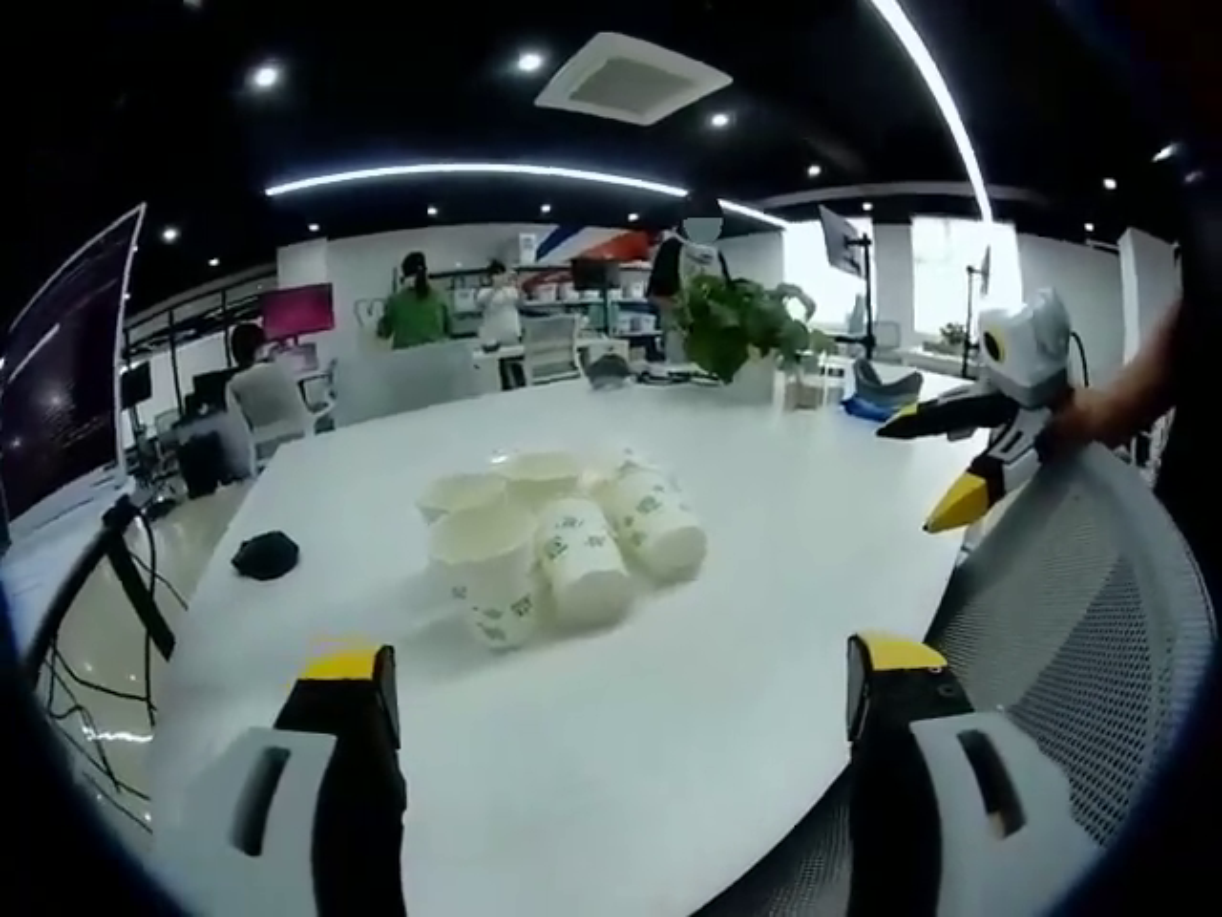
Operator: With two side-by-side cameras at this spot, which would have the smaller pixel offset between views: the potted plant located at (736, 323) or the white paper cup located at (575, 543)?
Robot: the potted plant
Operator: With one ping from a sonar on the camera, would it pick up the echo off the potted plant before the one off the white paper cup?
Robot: no
